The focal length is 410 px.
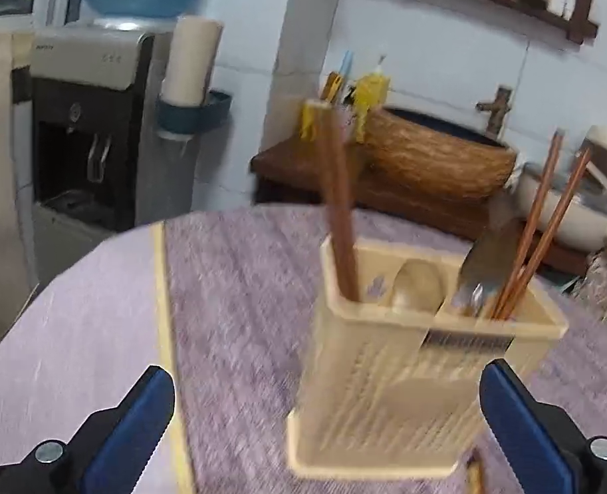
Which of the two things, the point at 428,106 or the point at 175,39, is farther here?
the point at 428,106

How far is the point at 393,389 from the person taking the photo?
0.208 metres

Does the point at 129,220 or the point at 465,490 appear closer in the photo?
the point at 465,490

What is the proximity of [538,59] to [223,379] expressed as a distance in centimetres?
120.5

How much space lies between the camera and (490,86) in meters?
1.054

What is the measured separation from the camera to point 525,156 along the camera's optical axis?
3.617 feet

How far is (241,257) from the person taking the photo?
49.2cm

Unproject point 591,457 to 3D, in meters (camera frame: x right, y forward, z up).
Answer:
(0.058, 0.060, -0.043)

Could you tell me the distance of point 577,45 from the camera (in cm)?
91.4

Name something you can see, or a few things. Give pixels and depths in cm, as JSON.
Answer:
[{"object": "metal spatula-like utensil", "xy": [488, 252], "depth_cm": 23.7}, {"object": "cream plastic utensil holder", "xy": [411, 372], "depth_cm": 20.0}]

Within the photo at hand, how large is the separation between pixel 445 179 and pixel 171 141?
22.18 inches

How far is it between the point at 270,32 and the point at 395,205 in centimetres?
46.5

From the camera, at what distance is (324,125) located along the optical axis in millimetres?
214

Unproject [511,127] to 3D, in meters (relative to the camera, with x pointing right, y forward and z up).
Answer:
(0.626, 1.084, 0.366)

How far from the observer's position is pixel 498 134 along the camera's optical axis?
1.106m

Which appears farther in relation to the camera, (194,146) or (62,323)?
(194,146)

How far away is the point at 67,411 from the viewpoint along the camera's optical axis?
9.91 inches

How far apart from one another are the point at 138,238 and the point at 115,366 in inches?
8.23
